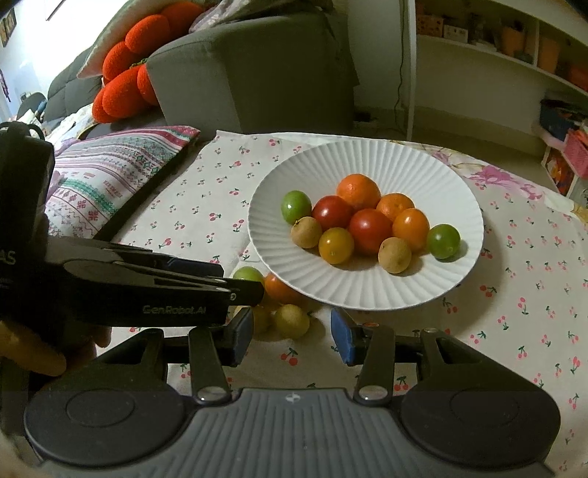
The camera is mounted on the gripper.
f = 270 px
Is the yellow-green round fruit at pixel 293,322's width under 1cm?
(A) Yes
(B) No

B

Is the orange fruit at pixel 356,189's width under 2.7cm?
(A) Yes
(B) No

B

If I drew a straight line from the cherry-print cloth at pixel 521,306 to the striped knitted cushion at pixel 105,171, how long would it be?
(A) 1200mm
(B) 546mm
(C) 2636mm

B

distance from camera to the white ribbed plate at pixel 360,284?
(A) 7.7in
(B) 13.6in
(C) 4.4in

A

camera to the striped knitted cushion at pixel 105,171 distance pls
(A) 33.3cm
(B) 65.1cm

A

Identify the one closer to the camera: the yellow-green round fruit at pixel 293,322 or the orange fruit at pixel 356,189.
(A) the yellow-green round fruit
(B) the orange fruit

A

